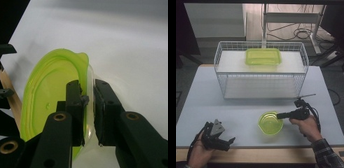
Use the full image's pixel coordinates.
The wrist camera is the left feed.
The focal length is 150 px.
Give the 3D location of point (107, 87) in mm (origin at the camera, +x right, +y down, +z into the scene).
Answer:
(15, 3, 101)

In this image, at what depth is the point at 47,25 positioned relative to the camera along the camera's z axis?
327mm

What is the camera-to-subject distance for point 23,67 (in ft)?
1.137

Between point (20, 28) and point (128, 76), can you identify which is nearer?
point (128, 76)

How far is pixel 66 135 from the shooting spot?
2.34 inches

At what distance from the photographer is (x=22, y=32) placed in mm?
420

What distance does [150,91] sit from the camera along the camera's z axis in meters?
0.146

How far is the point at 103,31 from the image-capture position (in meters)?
0.210

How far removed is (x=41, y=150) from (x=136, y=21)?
176 mm

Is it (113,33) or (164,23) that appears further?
(113,33)

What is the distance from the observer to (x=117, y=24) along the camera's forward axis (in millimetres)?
197

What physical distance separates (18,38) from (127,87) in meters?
0.379

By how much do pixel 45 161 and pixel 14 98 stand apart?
343 mm

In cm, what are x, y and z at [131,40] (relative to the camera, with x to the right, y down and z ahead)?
(5.3, -4.9, 17.6)

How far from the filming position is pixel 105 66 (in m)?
0.190

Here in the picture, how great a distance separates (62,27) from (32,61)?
10.2cm

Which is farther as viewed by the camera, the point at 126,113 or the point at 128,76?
the point at 128,76
